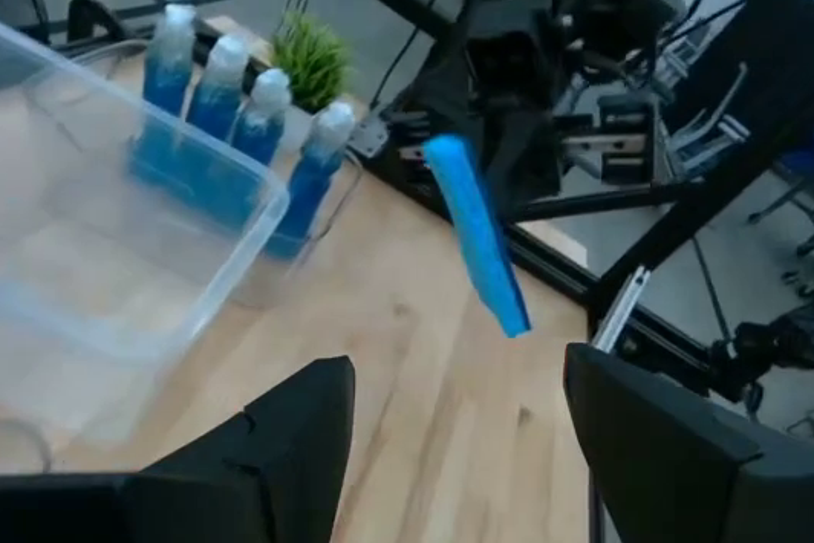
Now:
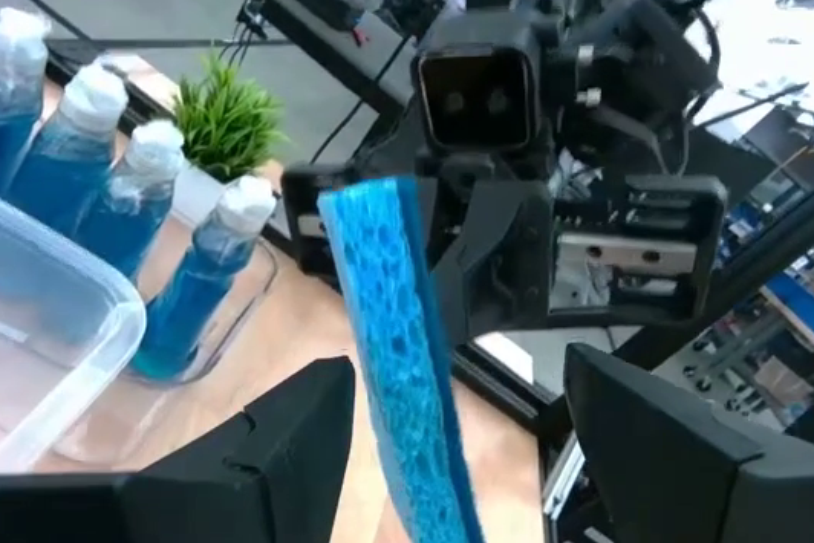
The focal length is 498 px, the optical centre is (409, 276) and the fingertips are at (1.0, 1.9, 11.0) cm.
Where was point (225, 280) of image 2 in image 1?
[326, 180]
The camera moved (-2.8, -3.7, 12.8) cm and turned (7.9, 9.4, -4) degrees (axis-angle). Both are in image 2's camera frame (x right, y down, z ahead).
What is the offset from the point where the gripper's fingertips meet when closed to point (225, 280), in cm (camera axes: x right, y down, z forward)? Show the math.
In image 1: (326, 180)
Lens distortion: small
With the camera's turn undone = (326, 180) rotated by (-7.9, -9.4, 4) degrees = (246, 239)
Parallax in y = 239 - 280 = -41 px
Pixels from centre = 239 - 276 = -37 px
Depth = (focal length * move down - pixels from centre * move ahead) / parallax = (498 * (-3.7) - (-37) * 12.8) / (-41) = (-1842.6 - (-473.6)) / (-41) = -1369 / (-41) = 33.4 cm
Right of the camera = (x - centre x) * depth / focal length = (225 - 409) * 33.4 / 498 = -12.3 cm
Down from the camera = (y - centre y) * depth / focal length = (280 - 276) * 33.4 / 498 = 0.3 cm
From the fingertips = (right, down, depth) - fingertips = (-12.3, 0.3, 33.4) - (1.0, 1.9, 11.0) = (-13.3, -1.6, 22.4) cm
Between the fingers? no
